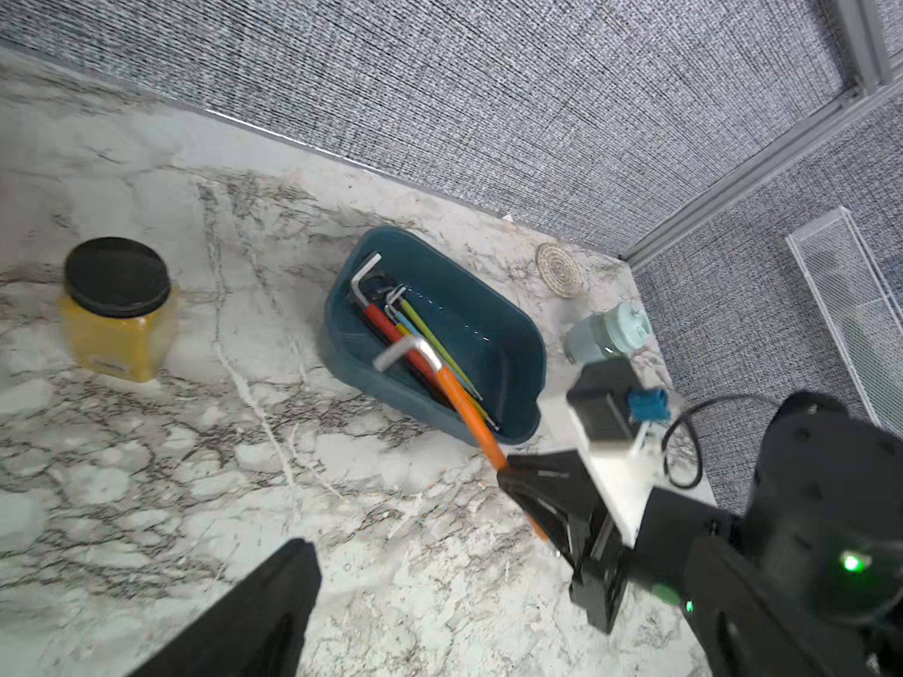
Figure out whether the yellow jar near column 116, row 323 lies left or right of the hand. Reply in plain English. -> Left, that's it.
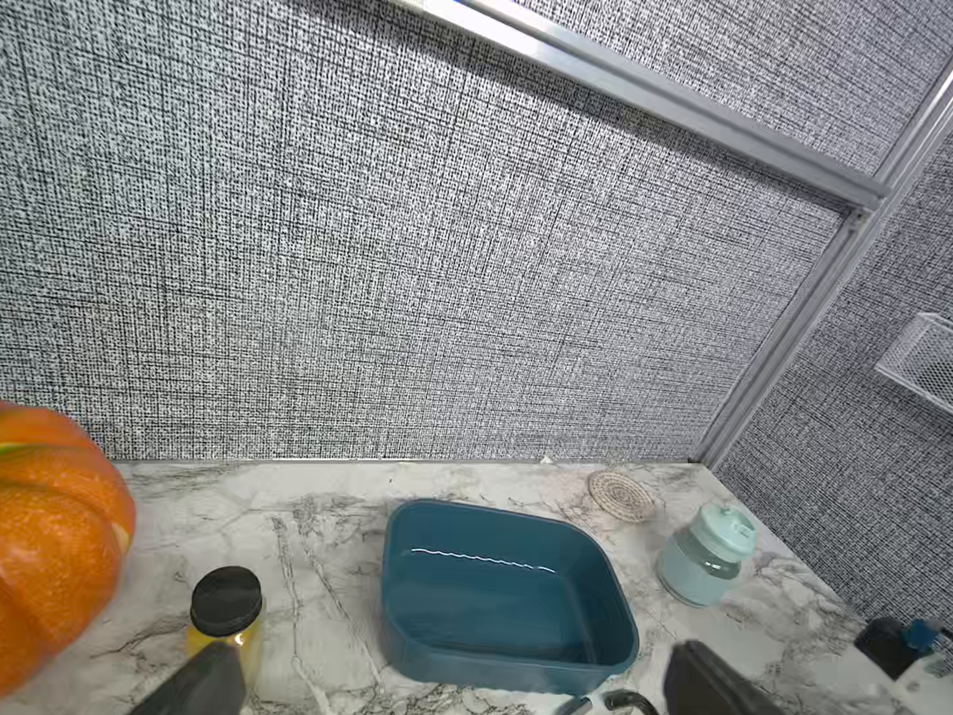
Figure out whether the black-capped yellow bottle lies left or right of the hand. Reply in plain English. -> Left, that's it.
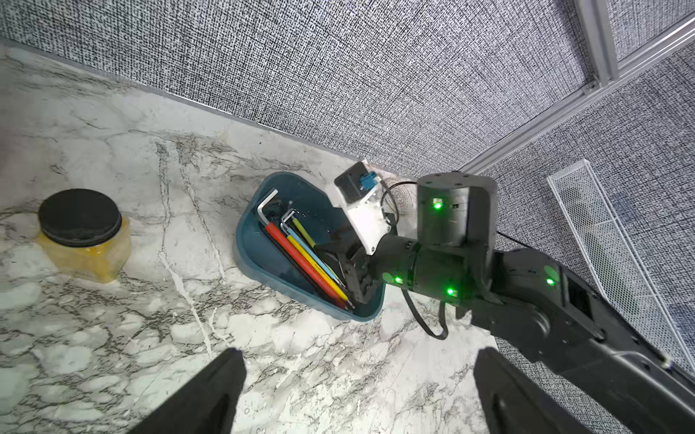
Figure out whether the black lid near column 85, row 240 lies left or right of the hand. Reply in plain English. -> Left, that's it.
